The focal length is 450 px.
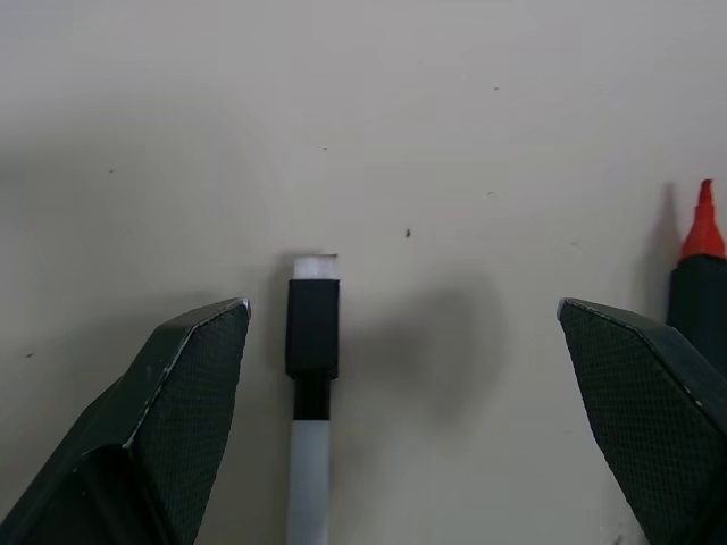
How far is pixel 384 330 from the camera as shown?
0.395ft

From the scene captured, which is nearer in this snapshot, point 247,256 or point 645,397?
point 645,397

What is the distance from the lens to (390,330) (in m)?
0.12

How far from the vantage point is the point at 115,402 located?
0.06 metres

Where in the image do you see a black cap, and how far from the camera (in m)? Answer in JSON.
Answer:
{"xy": [309, 376], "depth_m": 0.109}

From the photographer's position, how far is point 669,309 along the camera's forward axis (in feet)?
0.43

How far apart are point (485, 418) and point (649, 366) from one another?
53 millimetres

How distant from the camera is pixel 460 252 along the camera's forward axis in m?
0.13

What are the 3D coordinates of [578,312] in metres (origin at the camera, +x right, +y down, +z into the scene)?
(0.045, 0.008, 0.093)

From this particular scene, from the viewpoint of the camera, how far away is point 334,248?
0.412 ft

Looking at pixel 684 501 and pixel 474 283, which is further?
pixel 474 283

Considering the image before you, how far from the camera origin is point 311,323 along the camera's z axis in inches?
4.37

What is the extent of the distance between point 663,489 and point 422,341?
6.4cm

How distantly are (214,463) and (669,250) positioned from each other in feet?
0.47

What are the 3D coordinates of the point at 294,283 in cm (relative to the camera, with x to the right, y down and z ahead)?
(-1.8, 0.2, 11.3)

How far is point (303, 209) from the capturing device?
128mm

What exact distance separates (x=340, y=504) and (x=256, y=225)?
0.07 meters

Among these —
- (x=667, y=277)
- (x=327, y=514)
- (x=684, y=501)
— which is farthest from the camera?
(x=667, y=277)
